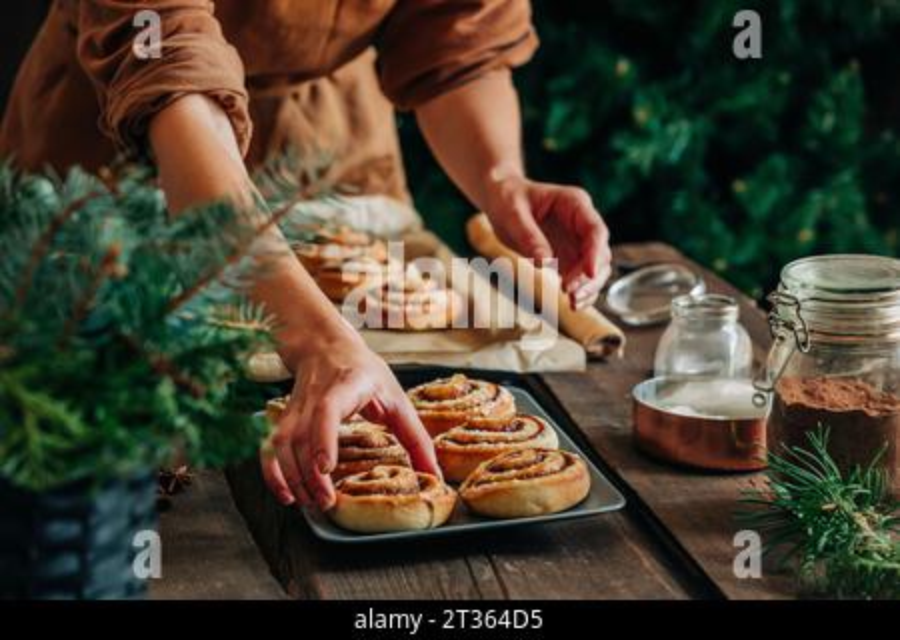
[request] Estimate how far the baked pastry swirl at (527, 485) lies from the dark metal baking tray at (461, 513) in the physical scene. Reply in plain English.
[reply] ~0.06 meters
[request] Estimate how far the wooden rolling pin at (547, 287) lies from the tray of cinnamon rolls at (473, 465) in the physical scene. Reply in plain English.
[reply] ~0.50 meters
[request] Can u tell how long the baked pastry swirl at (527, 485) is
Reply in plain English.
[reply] Probably 0.09 meters.
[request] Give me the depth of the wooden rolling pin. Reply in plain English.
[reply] I'd estimate 2.07 meters.
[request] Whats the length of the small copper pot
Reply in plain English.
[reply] around 0.10 meters
